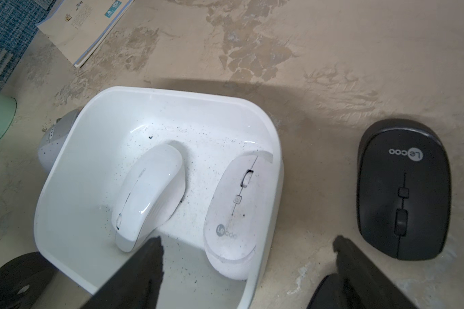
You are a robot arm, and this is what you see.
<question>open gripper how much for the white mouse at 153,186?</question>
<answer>6.3 cm</answer>
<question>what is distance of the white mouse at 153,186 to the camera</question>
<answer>24.0 cm</answer>
